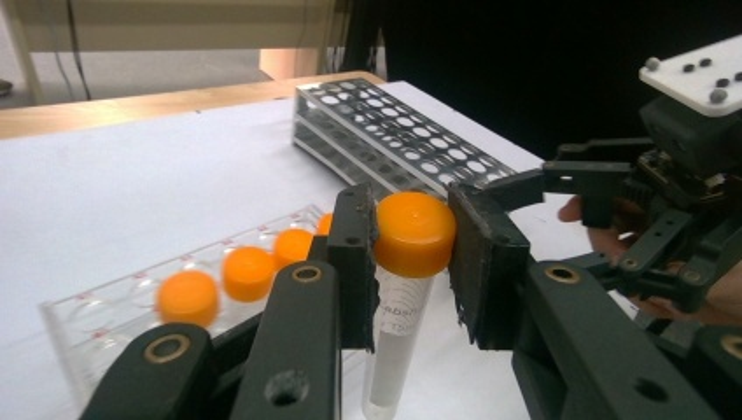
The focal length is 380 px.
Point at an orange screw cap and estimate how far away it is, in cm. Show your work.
Position in the image: (186, 293)
Edges: (158, 298), (217, 298)
Span in pixels = 217 - 158 = 59 px
True span: about 2.0 cm
Distance from the camera = focal length * true span / span in pixels = 380 * 2.0 / 59 = 12.9 cm
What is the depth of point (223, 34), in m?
1.569
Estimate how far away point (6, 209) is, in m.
0.294
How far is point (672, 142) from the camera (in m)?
0.194
